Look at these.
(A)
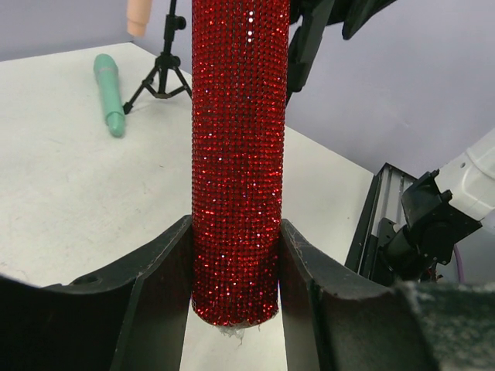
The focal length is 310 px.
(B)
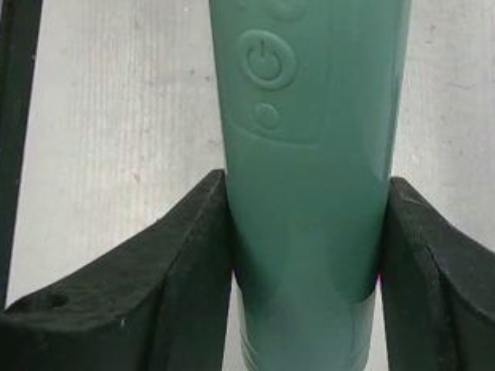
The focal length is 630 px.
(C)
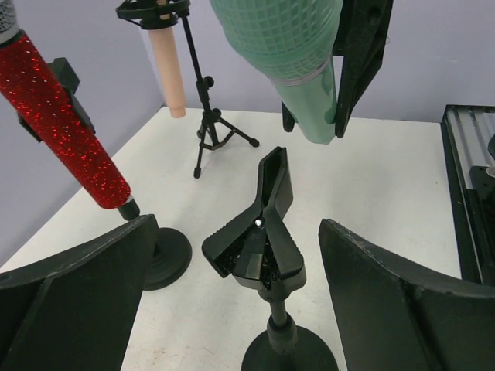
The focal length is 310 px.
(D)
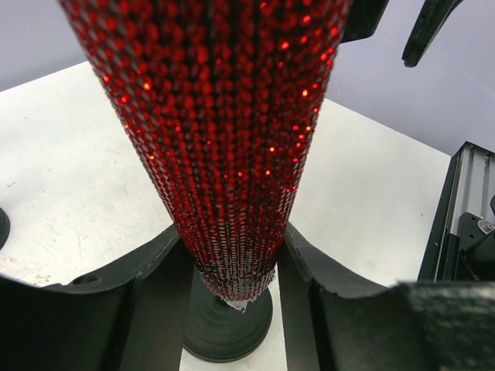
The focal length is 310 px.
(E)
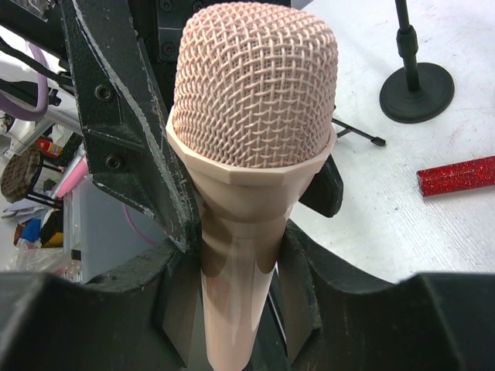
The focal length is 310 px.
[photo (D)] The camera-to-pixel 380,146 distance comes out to 56.0cm.
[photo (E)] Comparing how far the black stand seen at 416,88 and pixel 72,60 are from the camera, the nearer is pixel 72,60.
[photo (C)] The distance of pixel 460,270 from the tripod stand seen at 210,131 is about 48.4cm.
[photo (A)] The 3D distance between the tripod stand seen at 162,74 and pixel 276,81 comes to 51.4cm.
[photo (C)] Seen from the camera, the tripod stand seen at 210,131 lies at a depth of 62.9cm.
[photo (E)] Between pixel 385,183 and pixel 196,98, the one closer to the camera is pixel 196,98.
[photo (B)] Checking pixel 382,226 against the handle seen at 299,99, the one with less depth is the handle seen at 299,99.
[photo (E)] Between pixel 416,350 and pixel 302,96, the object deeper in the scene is pixel 302,96.
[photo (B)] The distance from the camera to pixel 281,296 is 13.1cm.
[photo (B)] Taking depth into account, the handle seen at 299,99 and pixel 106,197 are 33.7cm apart.
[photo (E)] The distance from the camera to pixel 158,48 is 13.5cm.
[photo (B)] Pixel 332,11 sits 8.8cm from the camera.
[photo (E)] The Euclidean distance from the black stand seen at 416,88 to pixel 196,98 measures 51.8cm.
